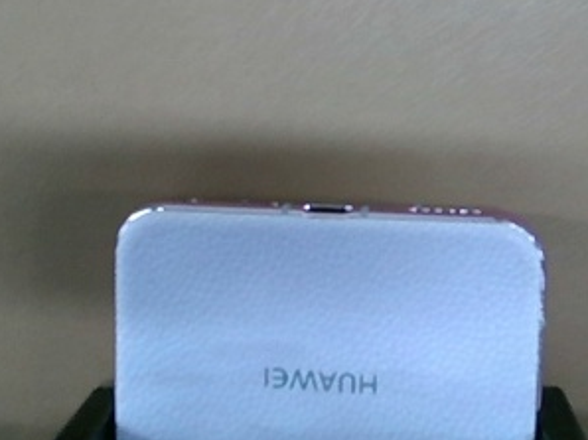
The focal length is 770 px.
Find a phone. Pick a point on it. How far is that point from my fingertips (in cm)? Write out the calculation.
Where the fingertips would meet: pixel (327, 414), depth ≈ 16.4 cm
Phone: pixel (326, 364), depth ≈ 12.5 cm
Ahead = object depth - fingertip depth = 12.5 - 16.4 = -3.9 cm
Right of the fingertips ≈ 0.2 cm
Down from the fingertips ≈ -2.3 cm
Total distance = sqrt(ahead^2 + right^2 + down^2) = sqrt((-3.9)^2 + 0.2^2 + (-2.3)^2) = 4.5 cm
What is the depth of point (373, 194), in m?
0.151
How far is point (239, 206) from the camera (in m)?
0.129
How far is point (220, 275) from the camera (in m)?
0.125
